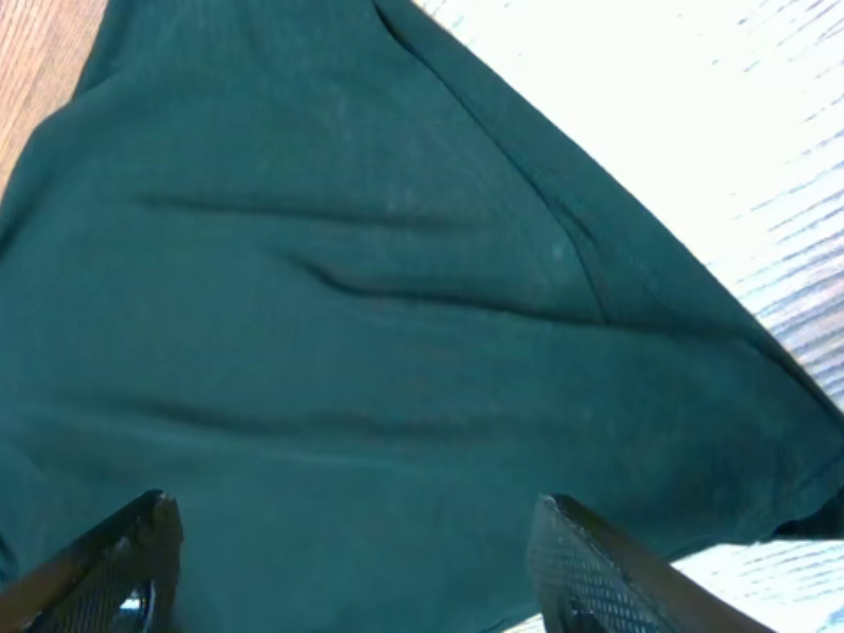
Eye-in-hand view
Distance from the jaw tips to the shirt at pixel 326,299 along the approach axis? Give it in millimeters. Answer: Estimated 195 millimeters.
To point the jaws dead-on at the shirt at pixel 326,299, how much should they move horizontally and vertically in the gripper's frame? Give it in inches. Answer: Move the gripper 0.6 inches to the left and 1.7 inches down.
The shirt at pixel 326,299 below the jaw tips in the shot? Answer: No.
